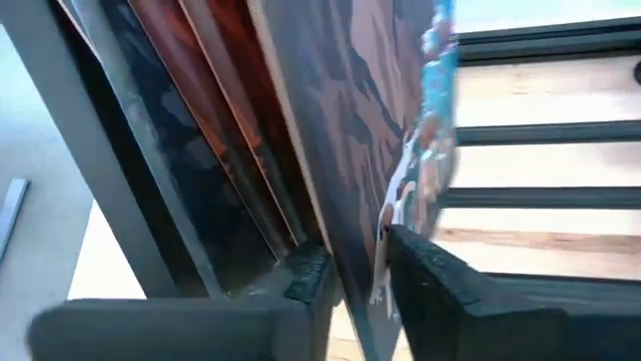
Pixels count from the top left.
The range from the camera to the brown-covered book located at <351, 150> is 3.7 inches.
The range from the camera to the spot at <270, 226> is 4.4 inches.
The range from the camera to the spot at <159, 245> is 4.1 inches.
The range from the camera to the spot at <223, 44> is 3.2 inches.
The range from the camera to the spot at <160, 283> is 4.4 inches.
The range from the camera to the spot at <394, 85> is 4.6 inches.
